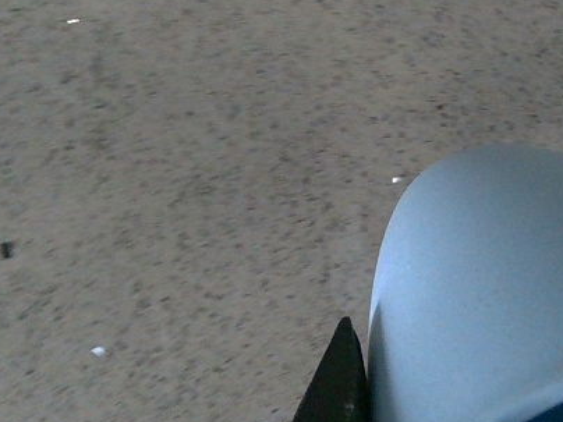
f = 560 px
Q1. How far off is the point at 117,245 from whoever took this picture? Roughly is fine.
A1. 25 cm

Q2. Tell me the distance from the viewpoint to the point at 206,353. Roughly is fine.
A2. 24 cm

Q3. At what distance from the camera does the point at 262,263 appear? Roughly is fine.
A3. 24 cm

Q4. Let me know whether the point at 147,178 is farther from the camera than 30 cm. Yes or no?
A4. no

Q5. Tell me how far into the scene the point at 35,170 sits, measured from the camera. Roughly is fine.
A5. 25 cm

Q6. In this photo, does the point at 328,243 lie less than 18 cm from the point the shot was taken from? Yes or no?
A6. no

